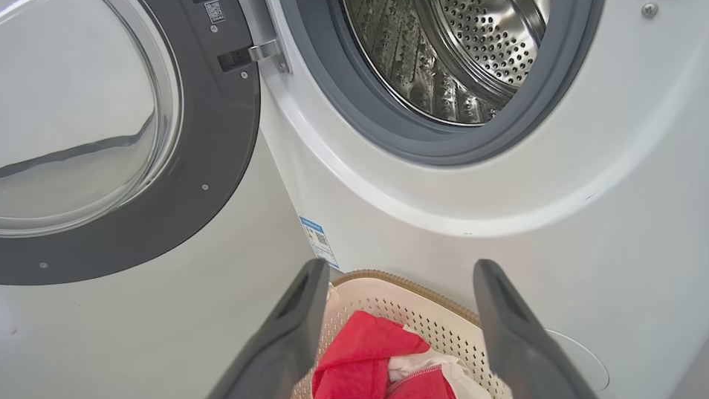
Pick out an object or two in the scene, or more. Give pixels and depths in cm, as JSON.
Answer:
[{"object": "washing machine", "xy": [658, 167], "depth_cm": 23.0}, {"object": "cream basket", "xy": [434, 315], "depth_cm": 46.6}]

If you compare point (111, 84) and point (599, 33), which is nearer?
point (599, 33)

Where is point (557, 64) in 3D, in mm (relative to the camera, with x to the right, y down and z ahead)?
(149, -100, 266)

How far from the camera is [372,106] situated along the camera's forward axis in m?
0.478

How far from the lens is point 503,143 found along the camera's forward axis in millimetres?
332

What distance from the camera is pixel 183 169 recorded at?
1.601 feet

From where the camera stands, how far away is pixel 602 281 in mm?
303

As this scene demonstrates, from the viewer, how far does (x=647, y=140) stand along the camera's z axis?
0.762 ft

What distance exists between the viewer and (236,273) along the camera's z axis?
2.747 ft

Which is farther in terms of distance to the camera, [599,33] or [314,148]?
[314,148]

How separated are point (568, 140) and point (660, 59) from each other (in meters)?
0.082

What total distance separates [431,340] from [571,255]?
0.247m

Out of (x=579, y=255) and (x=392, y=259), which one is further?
(x=392, y=259)

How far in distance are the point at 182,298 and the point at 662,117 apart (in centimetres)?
86.4

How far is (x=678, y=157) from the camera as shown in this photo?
0.220 m

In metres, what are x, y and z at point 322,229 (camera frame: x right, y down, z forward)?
(-0.058, 0.054, 0.663)

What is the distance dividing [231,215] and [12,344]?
0.553 m

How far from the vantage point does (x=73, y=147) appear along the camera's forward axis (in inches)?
17.26
